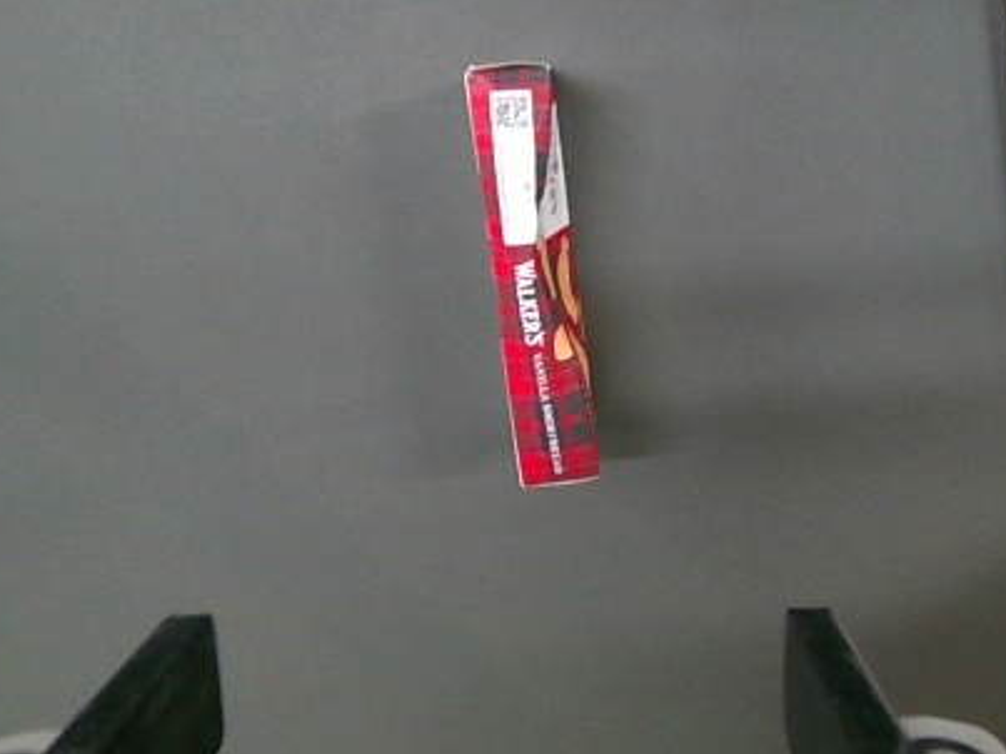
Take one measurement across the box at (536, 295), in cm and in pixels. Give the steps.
True size ≈ 21.1 cm
Edge pixels: (507, 64), (560, 486)
Size in the image = √((560 − 507)² + (486 − 64)²) = 425 px
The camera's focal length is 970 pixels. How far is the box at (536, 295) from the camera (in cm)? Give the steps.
Distance = focal length × true size ÷ size in the image = 970 × 21.1 ÷ 425 = 48.2 cm
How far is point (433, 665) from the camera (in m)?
0.634
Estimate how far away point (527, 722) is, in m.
0.643
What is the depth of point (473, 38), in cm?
54.8
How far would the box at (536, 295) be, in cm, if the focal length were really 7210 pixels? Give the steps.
Distance = focal length × true size ÷ size in the image = 7210 × 21.1 ÷ 425 = 358.0 cm
